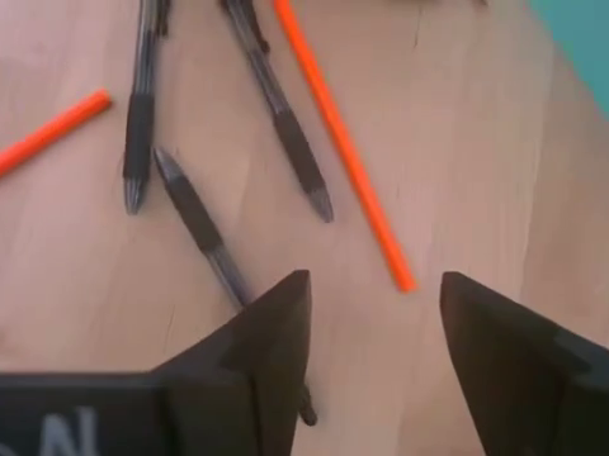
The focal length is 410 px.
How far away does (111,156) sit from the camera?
0.634 ft

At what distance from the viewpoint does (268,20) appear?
0.205 metres

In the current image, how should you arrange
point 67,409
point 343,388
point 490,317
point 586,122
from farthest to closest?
point 586,122, point 343,388, point 490,317, point 67,409

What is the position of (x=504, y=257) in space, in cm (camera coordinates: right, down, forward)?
(9.7, 1.4, 19.4)

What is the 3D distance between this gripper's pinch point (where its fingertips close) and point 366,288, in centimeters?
8.3

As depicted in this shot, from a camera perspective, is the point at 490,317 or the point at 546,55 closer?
the point at 490,317

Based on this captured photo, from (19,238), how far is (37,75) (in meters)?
0.076

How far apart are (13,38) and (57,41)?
0.019 metres

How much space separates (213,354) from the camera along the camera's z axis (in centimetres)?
6.5

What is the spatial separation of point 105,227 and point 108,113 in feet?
0.175

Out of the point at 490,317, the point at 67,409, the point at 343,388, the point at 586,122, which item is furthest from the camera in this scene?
the point at 586,122

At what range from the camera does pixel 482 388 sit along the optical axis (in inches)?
3.17

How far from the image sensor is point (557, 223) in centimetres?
19.8

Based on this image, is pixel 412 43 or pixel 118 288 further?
pixel 412 43

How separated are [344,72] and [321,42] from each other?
0.063 feet

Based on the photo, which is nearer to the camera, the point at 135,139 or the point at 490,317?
the point at 490,317

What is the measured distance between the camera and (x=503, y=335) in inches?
2.84

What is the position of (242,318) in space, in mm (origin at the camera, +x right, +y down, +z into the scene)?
(-11, 17, 78)

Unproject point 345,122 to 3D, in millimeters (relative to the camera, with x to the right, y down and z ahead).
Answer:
(20, -52, 200)

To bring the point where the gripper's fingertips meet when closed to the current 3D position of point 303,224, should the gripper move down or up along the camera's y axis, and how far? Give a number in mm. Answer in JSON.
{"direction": "up", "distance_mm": 20}

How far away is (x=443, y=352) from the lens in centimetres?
18.7

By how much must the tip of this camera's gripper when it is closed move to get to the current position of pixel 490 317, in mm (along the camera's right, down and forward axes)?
(18, -1, -31)

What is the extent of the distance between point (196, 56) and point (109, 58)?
0.040 m

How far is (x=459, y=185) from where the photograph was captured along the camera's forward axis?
0.650ft

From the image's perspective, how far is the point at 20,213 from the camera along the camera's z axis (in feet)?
0.618

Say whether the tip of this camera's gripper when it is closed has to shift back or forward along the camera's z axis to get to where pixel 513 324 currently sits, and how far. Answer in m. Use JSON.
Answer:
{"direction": "back", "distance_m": 0.036}

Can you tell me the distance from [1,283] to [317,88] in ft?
0.540
